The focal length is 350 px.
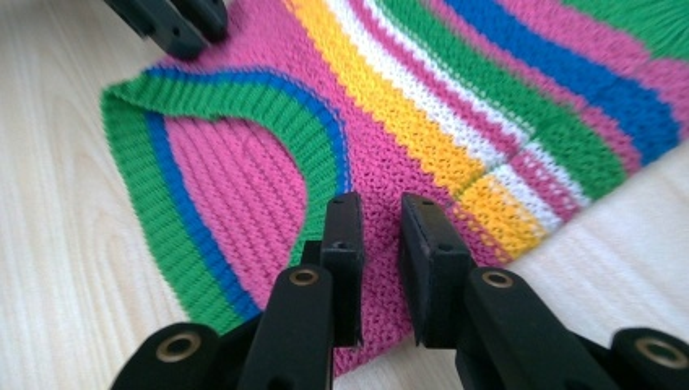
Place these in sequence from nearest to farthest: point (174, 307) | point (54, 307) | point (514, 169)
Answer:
point (514, 169) → point (174, 307) → point (54, 307)

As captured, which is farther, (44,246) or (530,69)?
(44,246)

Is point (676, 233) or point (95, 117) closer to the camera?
point (676, 233)

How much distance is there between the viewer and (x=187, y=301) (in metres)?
0.118

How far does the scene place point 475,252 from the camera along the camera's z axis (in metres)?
0.093

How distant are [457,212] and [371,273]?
0.029 meters

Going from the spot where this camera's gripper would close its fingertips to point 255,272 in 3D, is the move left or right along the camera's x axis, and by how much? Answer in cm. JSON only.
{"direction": "left", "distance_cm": 3.8}

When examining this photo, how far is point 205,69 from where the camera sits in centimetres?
16.1

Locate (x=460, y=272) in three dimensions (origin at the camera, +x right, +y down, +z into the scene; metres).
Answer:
(0.023, 0.015, 0.070)

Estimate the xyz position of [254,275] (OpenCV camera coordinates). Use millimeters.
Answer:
(-30, 27, 117)

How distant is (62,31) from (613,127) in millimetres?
276

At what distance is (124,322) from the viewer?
141mm

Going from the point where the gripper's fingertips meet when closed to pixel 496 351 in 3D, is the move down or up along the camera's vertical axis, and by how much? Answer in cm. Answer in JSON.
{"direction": "down", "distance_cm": 1.7}

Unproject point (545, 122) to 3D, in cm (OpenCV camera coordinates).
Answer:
(5.6, -2.0, 9.7)

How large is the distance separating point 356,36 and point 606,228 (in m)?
0.112

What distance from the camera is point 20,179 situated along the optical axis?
17.9 cm

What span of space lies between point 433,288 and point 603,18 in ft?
0.325

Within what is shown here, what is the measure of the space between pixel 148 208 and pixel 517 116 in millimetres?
137

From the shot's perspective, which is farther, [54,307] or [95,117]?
[95,117]

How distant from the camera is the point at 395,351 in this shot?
10.0 centimetres

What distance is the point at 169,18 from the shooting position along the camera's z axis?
14.7cm

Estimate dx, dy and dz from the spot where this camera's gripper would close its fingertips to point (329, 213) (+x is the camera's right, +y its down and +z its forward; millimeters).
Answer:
(-13, -2, -25)

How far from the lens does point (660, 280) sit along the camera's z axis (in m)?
0.105

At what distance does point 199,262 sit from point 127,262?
0.047 meters

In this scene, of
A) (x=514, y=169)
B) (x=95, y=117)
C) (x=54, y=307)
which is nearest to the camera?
(x=514, y=169)

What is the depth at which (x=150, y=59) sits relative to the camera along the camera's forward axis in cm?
18.4

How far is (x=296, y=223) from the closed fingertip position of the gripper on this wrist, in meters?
0.026
